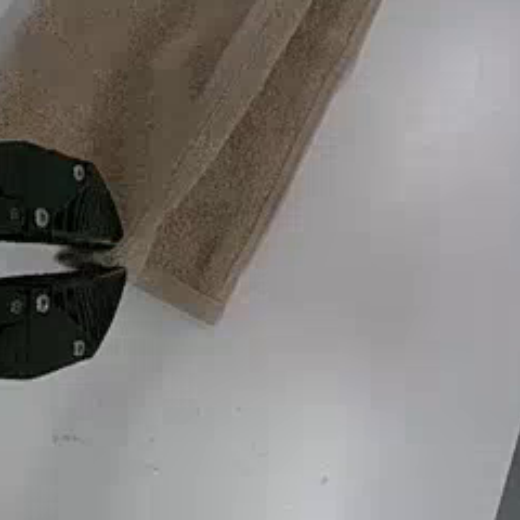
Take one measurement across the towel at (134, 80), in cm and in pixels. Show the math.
Actual size ≈ 16.5 cm
Endpoints: (25, 24), (297, 164)
Size in the image = √((297 − 25)² + (164 − 24)²) = 306 px
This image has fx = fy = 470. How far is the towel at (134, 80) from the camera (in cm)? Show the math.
Distance = focal length × actual size ÷ size in the image = 470 × 16.5 ÷ 306 = 25.3 cm
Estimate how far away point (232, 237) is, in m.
0.28
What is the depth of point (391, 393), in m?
0.33
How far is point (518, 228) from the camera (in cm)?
38.3
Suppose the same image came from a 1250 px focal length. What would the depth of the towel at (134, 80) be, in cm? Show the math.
Distance = focal length × actual size ÷ size in the image = 1250 × 16.5 ÷ 306 = 67.4 cm
